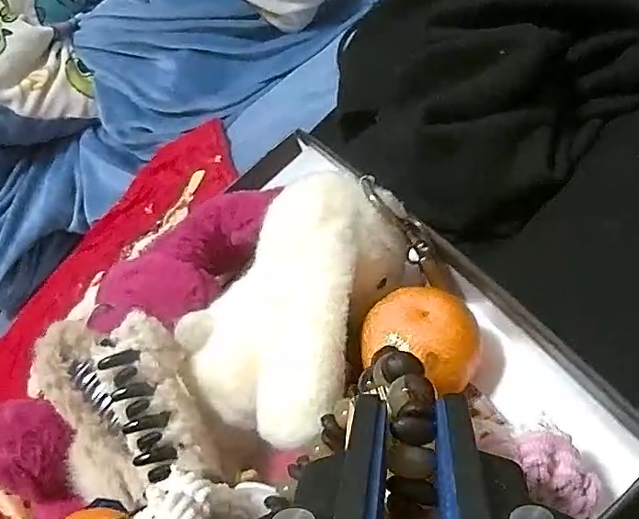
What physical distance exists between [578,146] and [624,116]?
1.27 inches

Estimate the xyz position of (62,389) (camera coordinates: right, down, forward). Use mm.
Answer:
(-110, 54, 217)

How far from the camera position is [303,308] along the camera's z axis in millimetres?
180

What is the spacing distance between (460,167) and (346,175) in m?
0.05

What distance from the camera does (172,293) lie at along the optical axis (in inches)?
10.66

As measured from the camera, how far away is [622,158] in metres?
0.21

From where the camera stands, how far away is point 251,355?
19.5 cm

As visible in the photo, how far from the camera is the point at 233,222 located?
291 mm

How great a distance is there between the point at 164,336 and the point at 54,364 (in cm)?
6.2

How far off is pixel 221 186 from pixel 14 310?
0.58m

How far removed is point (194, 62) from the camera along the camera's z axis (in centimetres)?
82.1

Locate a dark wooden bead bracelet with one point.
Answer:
[403,423]

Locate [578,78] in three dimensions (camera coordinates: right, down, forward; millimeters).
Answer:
(119, -86, 235)

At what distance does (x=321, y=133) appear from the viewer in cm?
45.6

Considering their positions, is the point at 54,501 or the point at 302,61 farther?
the point at 302,61

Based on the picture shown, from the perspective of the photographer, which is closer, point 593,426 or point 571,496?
point 571,496

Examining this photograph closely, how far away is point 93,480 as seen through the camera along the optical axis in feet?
0.69

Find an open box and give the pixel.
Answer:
[632, 433]

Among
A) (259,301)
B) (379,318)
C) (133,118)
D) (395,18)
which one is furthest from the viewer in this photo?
(133,118)
